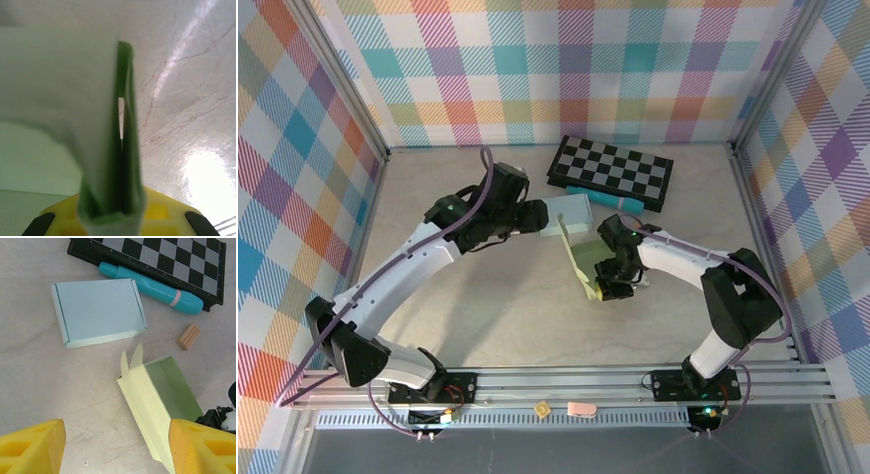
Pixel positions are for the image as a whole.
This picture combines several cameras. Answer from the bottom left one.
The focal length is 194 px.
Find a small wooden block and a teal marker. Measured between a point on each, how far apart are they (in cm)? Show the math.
Small wooden block: at (189, 336), depth ≈ 42.3 cm
Teal marker: at (152, 282), depth ≈ 39.2 cm
Gap across the image ≈ 13.6 cm
Depth gap = 42.3 - 39.2 = 3.1 cm
Distance = √(gap across the image² + depth gap²) = √(13.6² + 3.1²) = 13.9 cm
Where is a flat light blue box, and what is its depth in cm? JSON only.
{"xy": [99, 311], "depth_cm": 33.3}
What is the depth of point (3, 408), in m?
0.29
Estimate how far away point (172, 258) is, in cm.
41.6
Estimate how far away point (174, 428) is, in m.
0.09
